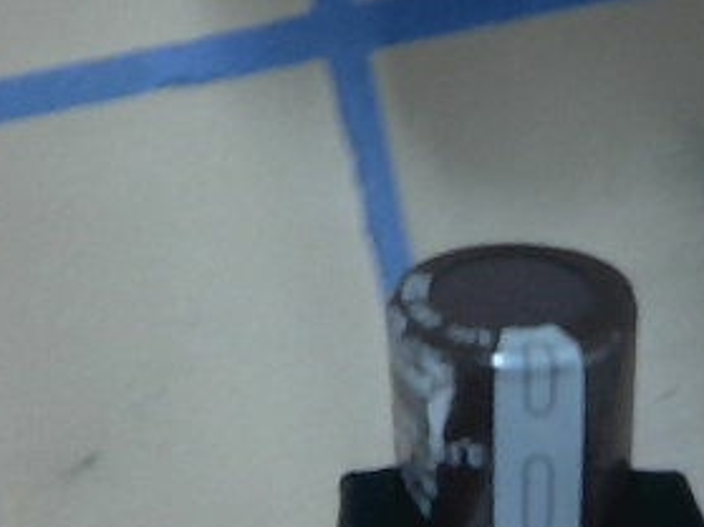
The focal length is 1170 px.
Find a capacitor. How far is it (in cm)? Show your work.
Location: (510, 336)
Opposite edges: (407, 485), (621, 485)
Apparent size = 621 - 407 = 214 px
Physical size ≈ 2.6 cm
Distance = focal length * physical size / apparent size = 1170 * 2.6 / 214 = 14.2 cm
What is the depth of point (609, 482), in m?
0.14
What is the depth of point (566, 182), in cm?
26.1
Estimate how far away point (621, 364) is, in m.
0.14
